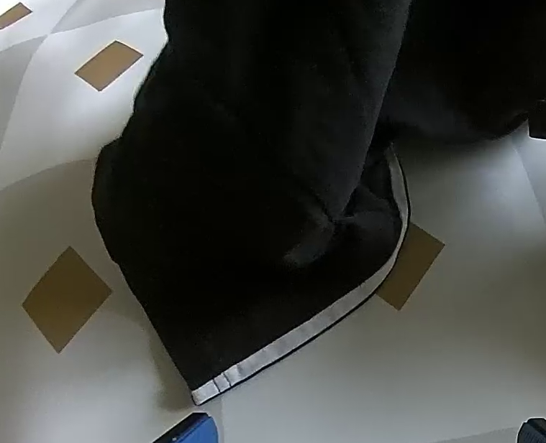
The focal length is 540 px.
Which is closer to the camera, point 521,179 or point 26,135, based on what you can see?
point 521,179

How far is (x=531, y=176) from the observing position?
0.27m

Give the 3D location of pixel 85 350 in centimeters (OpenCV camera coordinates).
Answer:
(-9.5, 6.0, 25.1)

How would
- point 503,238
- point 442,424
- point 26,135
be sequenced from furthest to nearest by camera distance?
point 26,135 → point 503,238 → point 442,424

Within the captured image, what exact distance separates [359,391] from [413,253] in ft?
0.24

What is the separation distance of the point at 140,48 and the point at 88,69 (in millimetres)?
42

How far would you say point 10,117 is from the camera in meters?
0.38

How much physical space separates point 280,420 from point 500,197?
161mm

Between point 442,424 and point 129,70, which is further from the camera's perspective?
point 129,70

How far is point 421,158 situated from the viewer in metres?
0.28

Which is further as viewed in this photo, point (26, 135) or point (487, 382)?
point (26, 135)

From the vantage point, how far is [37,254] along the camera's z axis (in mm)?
291

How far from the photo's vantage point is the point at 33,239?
0.30 m

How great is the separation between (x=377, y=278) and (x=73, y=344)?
15.5 cm

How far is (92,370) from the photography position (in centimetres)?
24.4

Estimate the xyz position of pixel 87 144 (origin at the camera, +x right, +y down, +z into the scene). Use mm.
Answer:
(-121, -52, 331)

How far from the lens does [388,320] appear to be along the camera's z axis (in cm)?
23.6

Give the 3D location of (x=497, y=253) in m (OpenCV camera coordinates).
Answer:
(0.109, 0.014, 0.247)

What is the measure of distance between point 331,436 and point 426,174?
0.481 ft

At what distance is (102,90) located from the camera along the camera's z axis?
0.36 meters

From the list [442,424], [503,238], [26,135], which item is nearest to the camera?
[442,424]

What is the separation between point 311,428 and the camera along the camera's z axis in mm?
214

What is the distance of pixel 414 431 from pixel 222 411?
84mm
